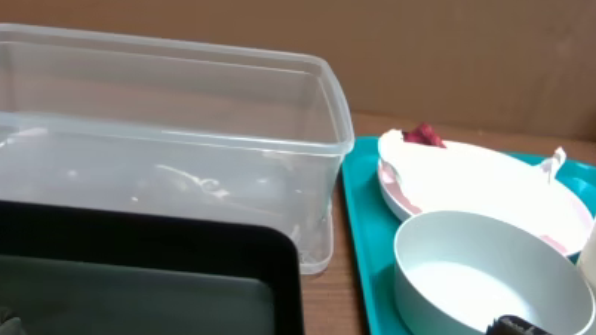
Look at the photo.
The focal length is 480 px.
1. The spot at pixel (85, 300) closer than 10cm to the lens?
nope
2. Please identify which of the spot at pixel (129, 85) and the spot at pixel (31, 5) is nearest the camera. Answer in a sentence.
Of the spot at pixel (129, 85) and the spot at pixel (31, 5), the camera is closer to the spot at pixel (129, 85).
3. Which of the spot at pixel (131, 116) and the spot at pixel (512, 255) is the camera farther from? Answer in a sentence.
Between the spot at pixel (131, 116) and the spot at pixel (512, 255), the object deeper in the scene is the spot at pixel (131, 116).
